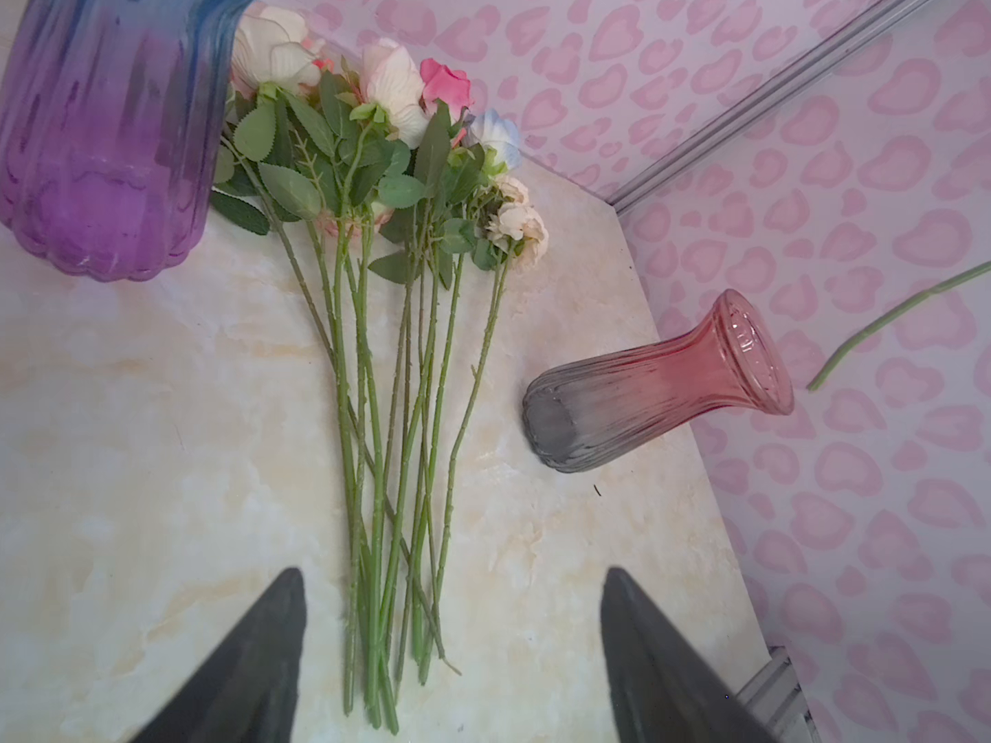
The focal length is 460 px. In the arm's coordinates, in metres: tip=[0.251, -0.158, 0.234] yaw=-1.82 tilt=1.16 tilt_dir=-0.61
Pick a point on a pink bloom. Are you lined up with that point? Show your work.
Pink bloom: pixel (447, 82)
Spot straight below the gripper: (168, 627)
Error right in the image ≈ 0.090 m
Error up in the image ≈ 0.400 m
Image right, in the arm's axes = (cos(yaw), sin(yaw)) = (cos(-1.82), sin(-1.82)) = (-0.247, -0.969)
Image up, in the arm's axes = (-sin(yaw), cos(yaw)) = (0.969, -0.247)
Move = error right · image right + error up · image up = 0.090 · (-0.247, -0.969) + 0.400 · (0.969, -0.247) = (0.365, -0.186) m
New position = tip + move = (0.251, -0.158) + (0.365, -0.186) = (0.616, -0.344) m
Length of the move = √(0.365² + (-0.186)²) = 0.410 m
Lined up (within 0.02 m)? 0.410 ≥ 0.02, so no
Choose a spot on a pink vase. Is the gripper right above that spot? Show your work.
Pink vase: pixel (598, 406)
Spot straight below the gripper: (168, 627)
Error right in the image ≈ 0.293 m
Error up in the image ≈ 0.164 m
Image right, in the arm's axes = (cos(yaw), sin(yaw)) = (cos(-1.82), sin(-1.82)) = (-0.247, -0.969)
Image up, in the arm's axes = (-sin(yaw), cos(yaw)) = (0.969, -0.247)
Move = error right · image right + error up · image up = 0.293 · (-0.247, -0.969) + 0.164 · (0.969, -0.247) = (0.087, -0.324) m
New position = tip + move = (0.251, -0.158) + (0.087, -0.324) = (0.338, -0.482) m
Length of the move = √(0.087² + (-0.324)²) = 0.335 m
Lined up (within 0.02 m)? 0.335 ≥ 0.02, so no
